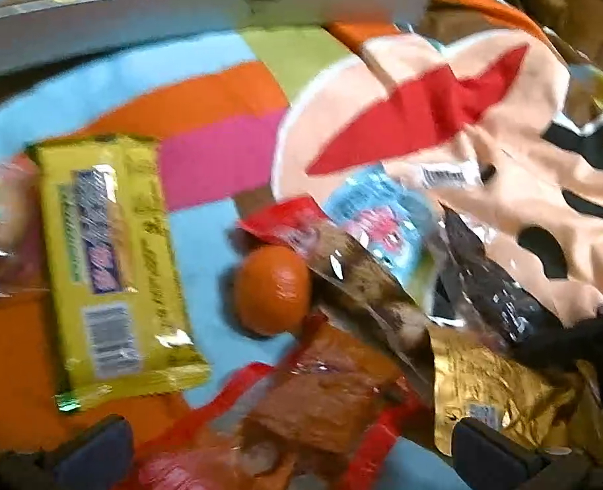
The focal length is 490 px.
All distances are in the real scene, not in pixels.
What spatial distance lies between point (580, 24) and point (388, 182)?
0.446 m

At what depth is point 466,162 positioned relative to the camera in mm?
317

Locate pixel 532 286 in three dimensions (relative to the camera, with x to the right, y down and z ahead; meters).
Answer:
(0.126, 0.020, 0.248)

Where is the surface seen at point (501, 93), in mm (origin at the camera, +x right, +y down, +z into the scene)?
(163, -128, 371)

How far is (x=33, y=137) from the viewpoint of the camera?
218mm

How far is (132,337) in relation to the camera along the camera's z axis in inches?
6.30

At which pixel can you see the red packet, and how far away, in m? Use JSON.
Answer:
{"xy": [287, 443], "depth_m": 0.147}

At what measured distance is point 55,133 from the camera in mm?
222

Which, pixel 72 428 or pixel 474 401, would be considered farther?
pixel 474 401

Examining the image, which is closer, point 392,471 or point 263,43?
point 392,471

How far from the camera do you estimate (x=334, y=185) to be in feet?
0.899

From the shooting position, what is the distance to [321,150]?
0.276 m

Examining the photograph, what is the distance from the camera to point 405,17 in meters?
0.378

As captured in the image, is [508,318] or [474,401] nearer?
[474,401]

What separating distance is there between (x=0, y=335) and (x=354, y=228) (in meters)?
0.173

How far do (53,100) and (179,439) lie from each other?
189 millimetres

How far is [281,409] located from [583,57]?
488mm

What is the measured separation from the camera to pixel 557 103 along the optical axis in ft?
1.114
